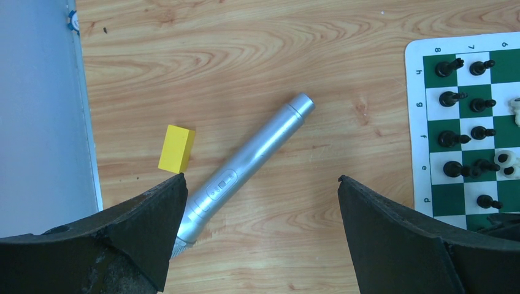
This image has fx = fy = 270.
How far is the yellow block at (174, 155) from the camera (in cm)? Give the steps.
Real size ≈ 4.9 cm
Edge pixels: (171, 171), (182, 128)
Size in pixels = √((182 - 171)² + (171 - 128)²) = 44 px
Distance = focal length · real size / size in pixels = 270 · 4.9 / 44 = 30.1 cm
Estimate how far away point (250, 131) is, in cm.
31.2
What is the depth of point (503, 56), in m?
0.297
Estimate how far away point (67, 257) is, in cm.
5.7
